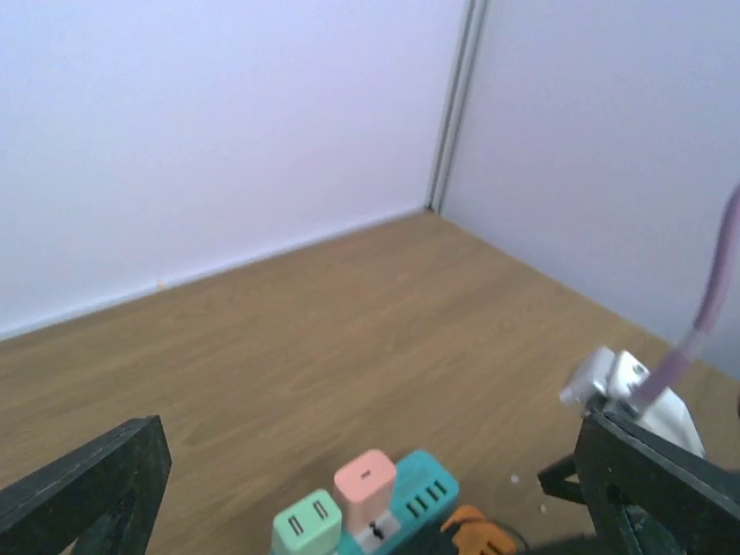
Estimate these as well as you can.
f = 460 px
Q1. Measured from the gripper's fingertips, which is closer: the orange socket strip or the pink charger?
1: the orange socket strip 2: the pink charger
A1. 2

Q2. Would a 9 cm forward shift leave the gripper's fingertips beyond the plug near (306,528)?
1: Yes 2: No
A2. 2

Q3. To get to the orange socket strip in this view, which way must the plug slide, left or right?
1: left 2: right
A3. 2

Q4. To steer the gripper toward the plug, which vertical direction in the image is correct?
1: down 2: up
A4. 1

